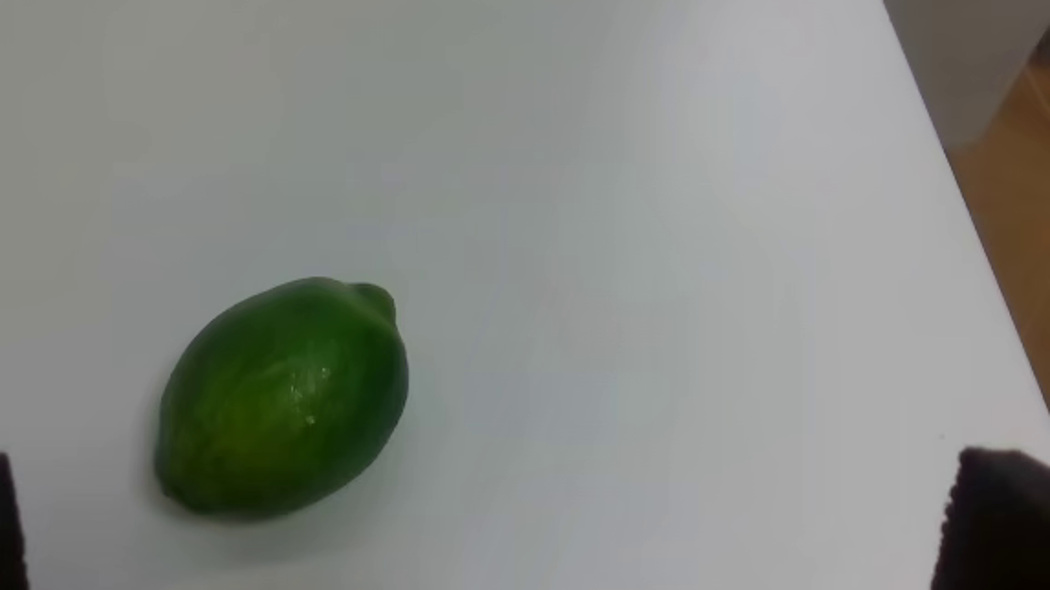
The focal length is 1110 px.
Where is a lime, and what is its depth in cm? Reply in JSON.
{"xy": [283, 394], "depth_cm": 33.5}
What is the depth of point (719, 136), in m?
0.469
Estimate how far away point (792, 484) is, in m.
0.386
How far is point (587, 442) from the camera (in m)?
0.393
